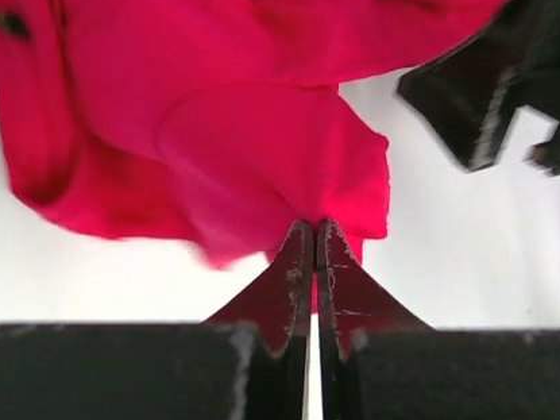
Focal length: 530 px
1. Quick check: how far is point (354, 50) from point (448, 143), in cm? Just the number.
12.7
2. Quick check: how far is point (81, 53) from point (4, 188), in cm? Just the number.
9.0
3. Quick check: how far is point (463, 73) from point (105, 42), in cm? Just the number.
18.6
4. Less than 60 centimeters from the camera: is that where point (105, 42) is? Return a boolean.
True
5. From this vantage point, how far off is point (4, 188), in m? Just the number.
0.311
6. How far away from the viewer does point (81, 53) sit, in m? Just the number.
0.288
